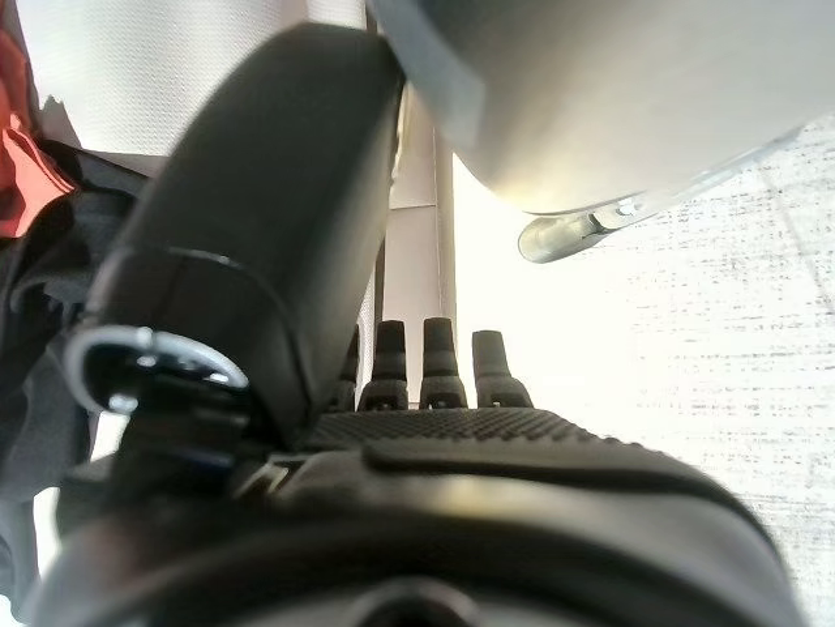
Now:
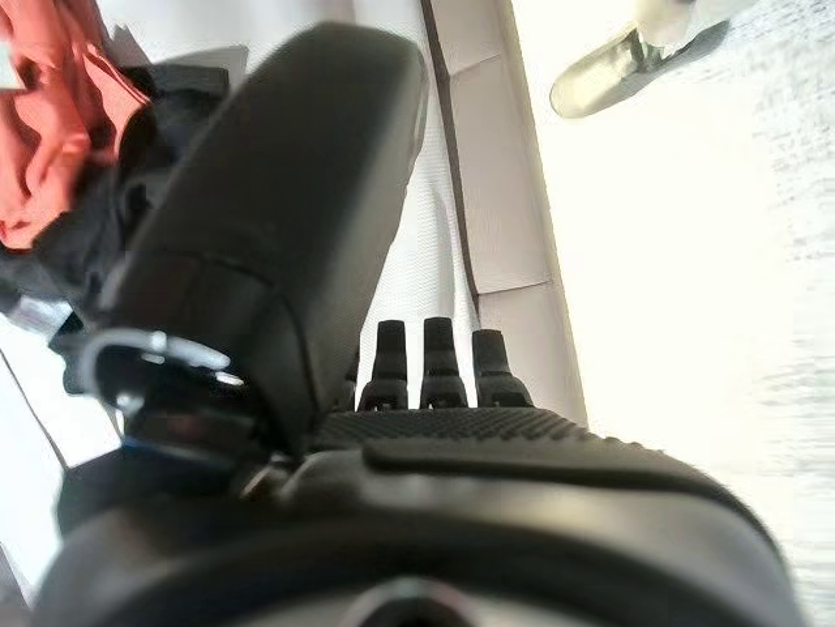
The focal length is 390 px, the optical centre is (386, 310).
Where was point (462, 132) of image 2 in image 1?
[390, 254]
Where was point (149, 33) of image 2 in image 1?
[84, 117]
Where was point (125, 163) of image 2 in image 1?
[33, 248]
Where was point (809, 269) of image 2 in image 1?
[647, 418]
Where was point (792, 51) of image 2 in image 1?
[654, 248]
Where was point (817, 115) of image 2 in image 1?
[665, 301]
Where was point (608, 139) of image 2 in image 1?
[509, 278]
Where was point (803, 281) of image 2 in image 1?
[641, 426]
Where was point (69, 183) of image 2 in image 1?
out of view
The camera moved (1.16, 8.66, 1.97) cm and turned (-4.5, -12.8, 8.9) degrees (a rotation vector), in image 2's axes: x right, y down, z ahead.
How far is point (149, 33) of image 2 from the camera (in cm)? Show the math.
Match in image 1: (84, 117)
Lens distortion: small
Without the rotation = (84, 117) rotated by (4.5, 12.8, -8.9) degrees = (173, 146)
Parallax in y = 146 - 33 = 113 px
Pixels from centre = 146 - 310 = -164 px
Depth = (focal length * move down - pixels from centre * move ahead) / parallax = (390 * 8.66 - (-164) * 1.97) / 113 = (3377.4 - (-323.08)) / 113 = 3700.48 / 113 = 32.7 cm
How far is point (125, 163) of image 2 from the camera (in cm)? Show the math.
Match in image 1: (33, 248)
Lens distortion: small
Without the rotation = (33, 248) rotated by (4.5, 12.8, -8.9) degrees = (158, 270)
Parallax in y = 270 - 163 = 107 px
Pixels from centre = 270 - 310 = -40 px
Depth = (focal length * move down - pixels from centre * move ahead) / parallax = (390 * 8.66 - (-40) * 1.97) / 107 = (3377.4 - (-78.8)) / 107 = 3456.2 / 107 = 32.3 cm
